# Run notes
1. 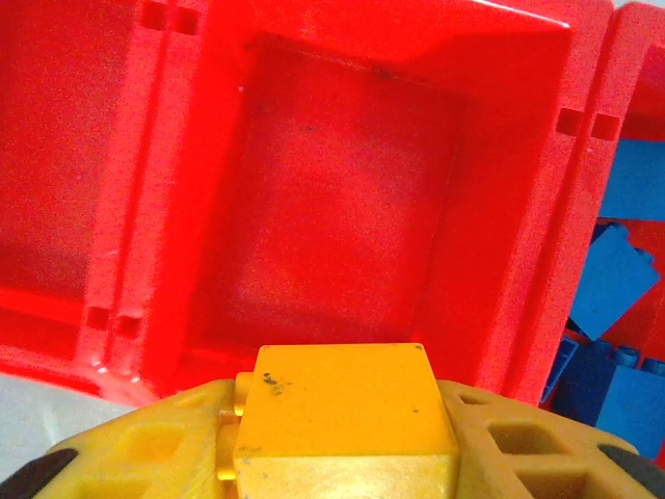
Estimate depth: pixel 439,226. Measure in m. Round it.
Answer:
Approx. 0.19 m
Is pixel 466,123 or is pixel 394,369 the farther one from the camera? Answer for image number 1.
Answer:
Pixel 466,123
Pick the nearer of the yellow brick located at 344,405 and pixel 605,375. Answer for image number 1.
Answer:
The yellow brick located at 344,405
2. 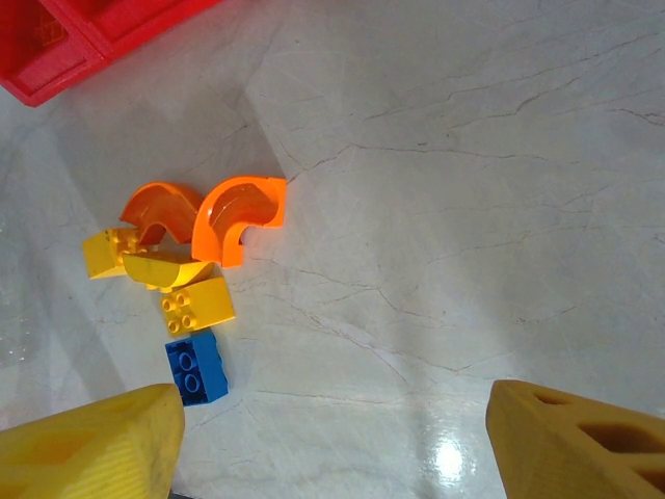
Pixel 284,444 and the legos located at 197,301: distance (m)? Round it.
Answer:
Approx. 0.12 m
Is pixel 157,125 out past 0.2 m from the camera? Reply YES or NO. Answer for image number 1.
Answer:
NO
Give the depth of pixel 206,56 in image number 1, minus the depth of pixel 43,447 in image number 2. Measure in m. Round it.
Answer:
0.05 m
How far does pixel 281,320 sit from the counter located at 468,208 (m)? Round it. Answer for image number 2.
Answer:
Approx. 0.14 m
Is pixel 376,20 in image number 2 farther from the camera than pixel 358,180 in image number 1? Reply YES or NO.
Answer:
YES
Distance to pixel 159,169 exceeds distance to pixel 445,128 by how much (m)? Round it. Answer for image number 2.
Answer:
Approx. 0.11 m
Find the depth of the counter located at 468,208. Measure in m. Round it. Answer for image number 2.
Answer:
Approx. 0.21 m
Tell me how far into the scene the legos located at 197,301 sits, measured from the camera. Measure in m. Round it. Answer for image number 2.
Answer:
Approx. 0.29 m
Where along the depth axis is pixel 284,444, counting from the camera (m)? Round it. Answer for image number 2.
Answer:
Approx. 0.28 m
